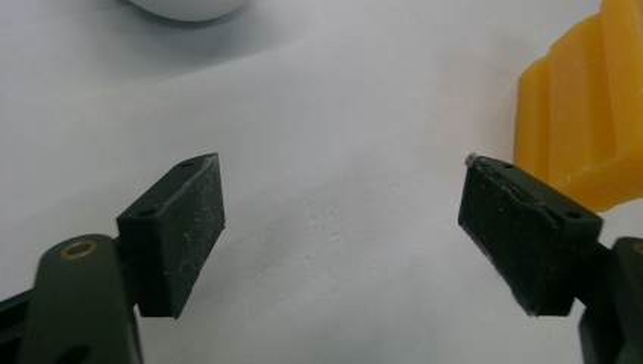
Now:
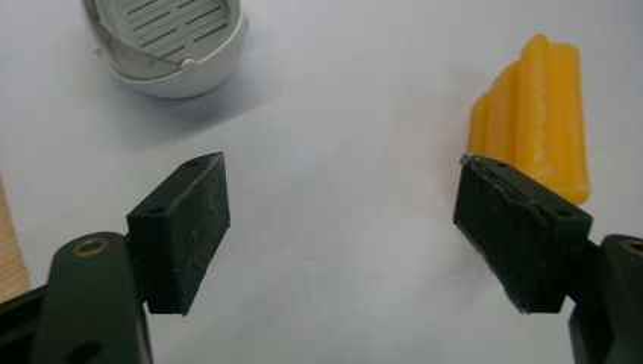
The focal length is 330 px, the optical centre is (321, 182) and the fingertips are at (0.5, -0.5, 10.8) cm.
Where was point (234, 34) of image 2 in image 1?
out of view
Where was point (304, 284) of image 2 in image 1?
[328, 265]
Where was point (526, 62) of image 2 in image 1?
[612, 16]
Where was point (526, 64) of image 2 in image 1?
[613, 17]
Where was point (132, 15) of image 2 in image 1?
out of view
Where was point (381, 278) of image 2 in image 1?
[424, 263]
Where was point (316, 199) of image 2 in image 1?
[344, 162]
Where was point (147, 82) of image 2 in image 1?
out of view
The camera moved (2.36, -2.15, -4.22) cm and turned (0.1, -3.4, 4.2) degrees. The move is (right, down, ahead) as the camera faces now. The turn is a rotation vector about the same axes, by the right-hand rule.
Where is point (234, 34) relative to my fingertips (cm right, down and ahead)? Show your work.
Match in image 1: out of view, so can't triangulate
Depth ~ 18.8 cm
Right of the camera = (x - centre x) * depth / focal length = (234 - 321) * 18.8 / 330 = -5.0 cm
Down from the camera = (y - centre y) * depth / focal length = (34 - 182) * 18.8 / 330 = -8.4 cm
From the fingertips = (right, down, depth) - fingertips = (-5.0, -8.4, 18.8) - (0.5, -0.5, 10.8) = (-5.5, -7.9, 8.0) cm
Between the fingers? no
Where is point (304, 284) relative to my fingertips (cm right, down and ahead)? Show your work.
Match in image 1: (328, 265)
Lens distortion: small
With the camera's turn undone = (328, 265) rotated by (-0.1, 3.4, -4.2) degrees = (354, 264)
Parallax in x = 354 - 304 = 50 px
Pixels from centre = 354 - 321 = 33 px
Depth = (focal length * move right - pixels from centre * move ahead) / parallax = (330 * 2.36 - 33 * (-4.22)) / 50 = (778.8 - (-139.26)) / 50 = 918.06 / 50 = 18.4 cm
Right of the camera = (x - centre x) * depth / focal length = (304 - 321) * 18.4 / 330 = -0.9 cm
Down from the camera = (y - centre y) * depth / focal length = (284 - 182) * 18.4 / 330 = 5.7 cm
From the fingertips = (right, down, depth) - fingertips = (-0.9, 5.7, 18.4) - (0.5, -0.5, 10.8) = (-1.4, 6.2, 7.6) cm
Between the fingers? no
